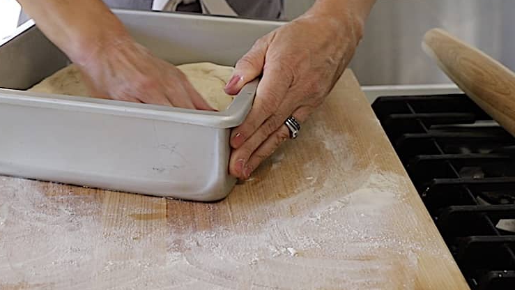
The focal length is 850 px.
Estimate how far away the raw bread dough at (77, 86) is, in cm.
89.6
